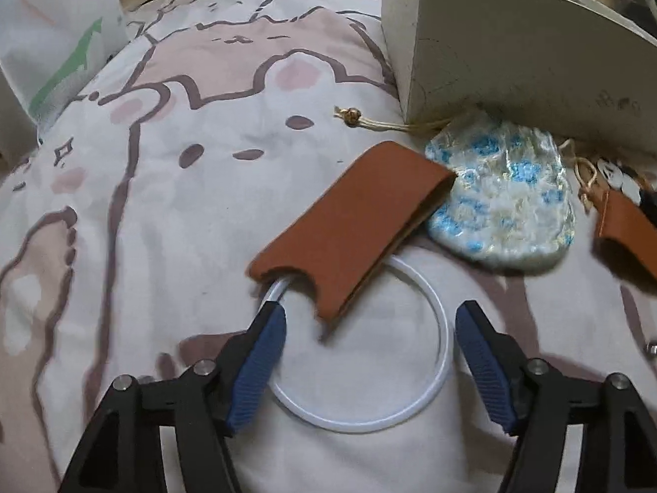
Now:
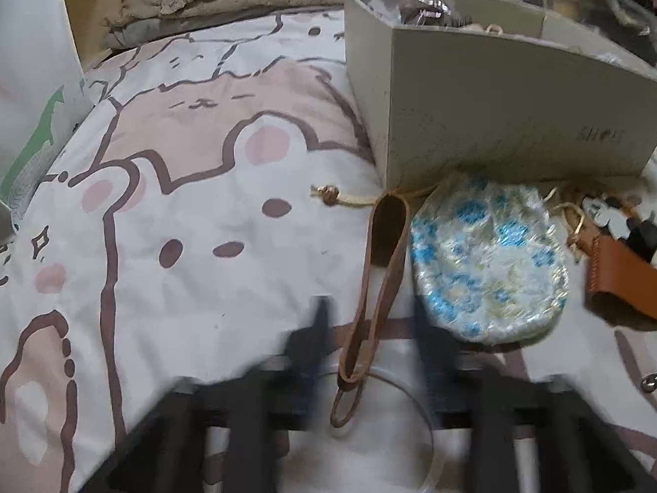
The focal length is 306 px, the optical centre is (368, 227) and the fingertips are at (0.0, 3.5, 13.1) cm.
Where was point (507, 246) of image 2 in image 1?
[518, 182]
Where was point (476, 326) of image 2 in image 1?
[478, 244]
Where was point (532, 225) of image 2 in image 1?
[544, 166]
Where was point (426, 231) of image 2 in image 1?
[439, 155]
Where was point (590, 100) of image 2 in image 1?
[611, 63]
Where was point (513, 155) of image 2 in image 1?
[532, 104]
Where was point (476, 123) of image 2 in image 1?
[498, 63]
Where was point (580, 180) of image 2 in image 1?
[597, 144]
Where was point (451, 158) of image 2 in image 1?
[471, 95]
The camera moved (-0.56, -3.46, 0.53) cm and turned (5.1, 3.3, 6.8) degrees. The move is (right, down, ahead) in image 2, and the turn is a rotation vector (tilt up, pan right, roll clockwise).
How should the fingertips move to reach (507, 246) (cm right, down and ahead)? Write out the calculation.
Match in image 1: (518, 182)
Lens distortion: too large to triangulate
Estimated depth ≈ 17.4 cm
Right of the camera ≈ 8.6 cm
Down from the camera ≈ 1.2 cm
Offset = (right, down, depth) - fingertips = (8.6, 1.2, 17.4) - (0.0, 3.5, 13.1) = (8.6, -2.3, 4.3) cm
Would closing now pinch that exact spot? no
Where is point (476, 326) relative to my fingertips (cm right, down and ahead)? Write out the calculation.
Match in image 1: (478, 244)
Lens distortion: too large to triangulate
Estimated depth ≈ 13.9 cm
Right of the camera ≈ 5.4 cm
Down from the camera ≈ 4.9 cm
Offset = (right, down, depth) - fingertips = (5.4, 4.9, 13.9) - (0.0, 3.5, 13.1) = (5.4, 1.4, 0.8) cm
Would closing now pinch that exact spot? no
